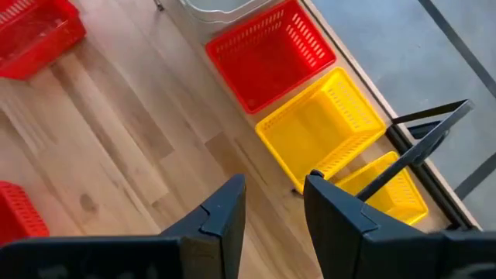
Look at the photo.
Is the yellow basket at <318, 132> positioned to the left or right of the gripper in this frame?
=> Right.
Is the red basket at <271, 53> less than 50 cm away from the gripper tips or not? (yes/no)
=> Yes.
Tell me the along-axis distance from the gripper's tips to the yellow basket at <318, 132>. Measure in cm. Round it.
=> About 28 cm.
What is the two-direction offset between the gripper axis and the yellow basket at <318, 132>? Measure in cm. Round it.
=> Right 9 cm, then down 7 cm.
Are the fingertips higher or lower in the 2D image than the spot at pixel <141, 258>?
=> Higher.
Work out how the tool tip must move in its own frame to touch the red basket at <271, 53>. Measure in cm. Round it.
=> Right 2 cm, then up 4 cm, then forward 34 cm.
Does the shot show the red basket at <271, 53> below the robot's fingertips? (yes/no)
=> No.
